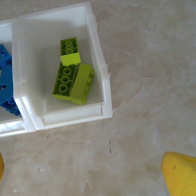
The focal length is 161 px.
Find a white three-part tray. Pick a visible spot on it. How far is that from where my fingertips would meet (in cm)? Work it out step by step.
Where the fingertips would meet: at (82, 160), depth ≈ 9.3 cm
White three-part tray: at (100, 81), depth ≈ 23.4 cm
Ahead = object depth - fingertip depth = 23.4 - 9.3 = 14.1 cm
Right of the fingertips ≈ 2.6 cm
Down from the fingertips ≈ -6.1 cm
Straight-line distance = √(ahead² + right² + down²) = √(14.1² + 2.6² + (-6.1)²) = 15.6 cm
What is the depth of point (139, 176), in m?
0.240
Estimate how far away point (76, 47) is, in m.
0.280
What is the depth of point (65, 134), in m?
0.273
